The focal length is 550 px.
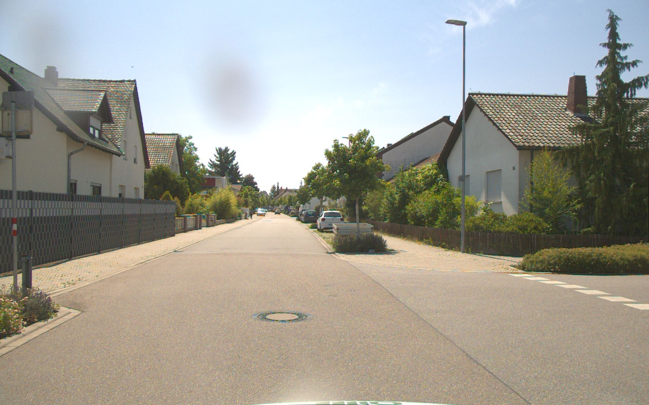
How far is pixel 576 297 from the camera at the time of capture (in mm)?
10205

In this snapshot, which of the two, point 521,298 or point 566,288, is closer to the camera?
point 521,298

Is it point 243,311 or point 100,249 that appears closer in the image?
point 243,311

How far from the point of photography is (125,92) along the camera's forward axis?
3440 cm

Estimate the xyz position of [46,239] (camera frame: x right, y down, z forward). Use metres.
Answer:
(-7.53, 1.01, 14.51)

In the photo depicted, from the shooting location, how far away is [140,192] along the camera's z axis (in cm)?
3781

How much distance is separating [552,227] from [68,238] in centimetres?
1583

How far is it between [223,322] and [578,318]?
17.1ft

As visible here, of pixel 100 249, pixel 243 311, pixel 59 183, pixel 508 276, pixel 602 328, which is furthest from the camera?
pixel 59 183

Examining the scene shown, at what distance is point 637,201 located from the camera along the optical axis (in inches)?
738

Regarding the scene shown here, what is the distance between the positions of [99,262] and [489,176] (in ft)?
55.7

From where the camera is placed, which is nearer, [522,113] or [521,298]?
[521,298]

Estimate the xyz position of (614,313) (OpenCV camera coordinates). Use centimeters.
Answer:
(446, 172, 856)

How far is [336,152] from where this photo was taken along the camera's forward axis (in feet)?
71.2

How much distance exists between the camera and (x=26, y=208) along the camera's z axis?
13.4 metres

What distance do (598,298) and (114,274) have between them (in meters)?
11.1

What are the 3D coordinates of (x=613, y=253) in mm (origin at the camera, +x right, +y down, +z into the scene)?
(7584, 1396, 14603)

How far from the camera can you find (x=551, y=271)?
14.4 m

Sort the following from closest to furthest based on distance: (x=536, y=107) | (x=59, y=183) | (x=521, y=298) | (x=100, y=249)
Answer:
(x=521, y=298) < (x=100, y=249) < (x=59, y=183) < (x=536, y=107)

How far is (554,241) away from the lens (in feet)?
59.2

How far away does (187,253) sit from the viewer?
68.5 feet

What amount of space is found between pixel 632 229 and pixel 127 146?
1100 inches

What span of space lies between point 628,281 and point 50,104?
83.7 feet
